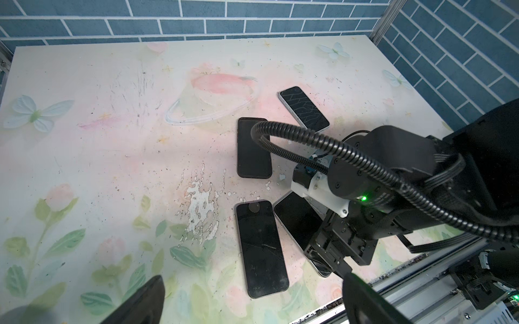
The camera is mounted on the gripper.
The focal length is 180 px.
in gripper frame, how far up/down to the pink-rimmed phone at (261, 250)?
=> It's 0.161 m down in the gripper's frame.
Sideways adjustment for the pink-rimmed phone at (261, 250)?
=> Roughly 0.018 m to the right.
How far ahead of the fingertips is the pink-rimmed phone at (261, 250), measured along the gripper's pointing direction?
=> About 0.169 m, forward only.
